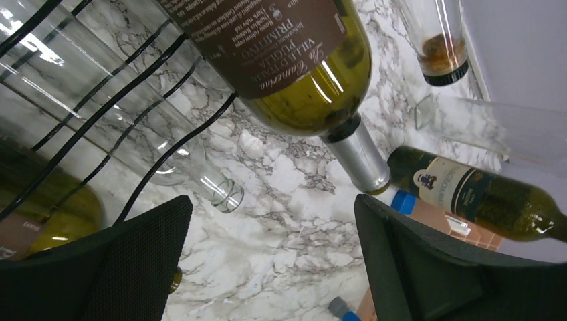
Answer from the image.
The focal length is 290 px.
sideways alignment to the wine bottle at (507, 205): 27 centimeters right
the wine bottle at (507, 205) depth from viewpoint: 34 centimeters
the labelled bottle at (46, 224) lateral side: left
